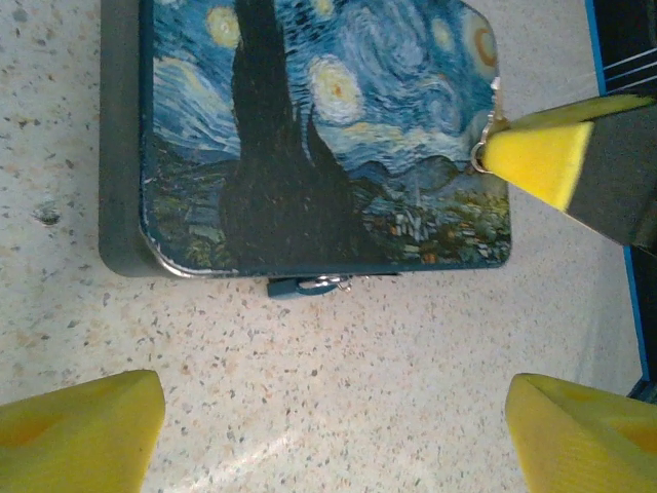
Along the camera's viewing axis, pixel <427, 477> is 0.255m out.
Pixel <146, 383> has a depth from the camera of 0.087m.
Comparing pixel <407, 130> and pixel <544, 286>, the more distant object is pixel <544, 286>.
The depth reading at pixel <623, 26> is 0.582m.
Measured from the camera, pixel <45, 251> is 0.140m away.
